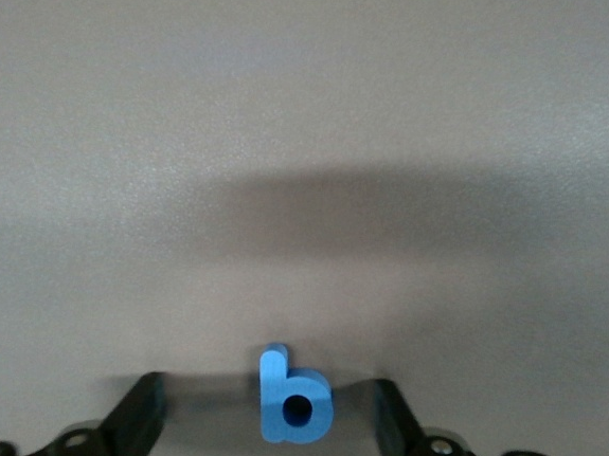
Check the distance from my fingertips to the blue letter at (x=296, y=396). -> Estimated at 0.021 m.
